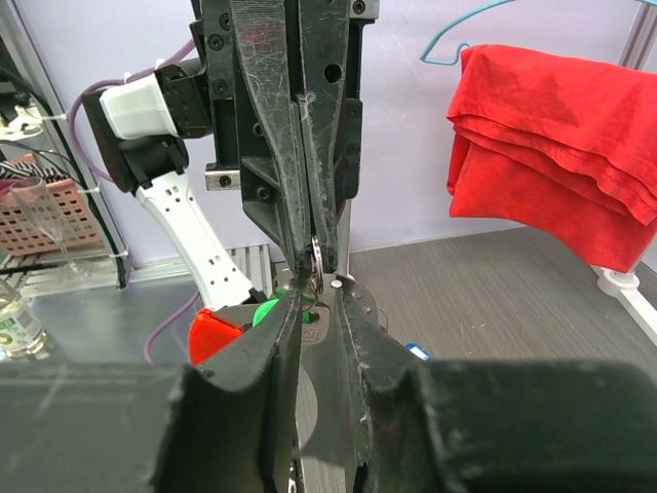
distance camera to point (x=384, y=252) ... 848 mm
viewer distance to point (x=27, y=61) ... 576 mm
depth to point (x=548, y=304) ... 707 mm
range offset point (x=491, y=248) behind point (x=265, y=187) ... 646 mm
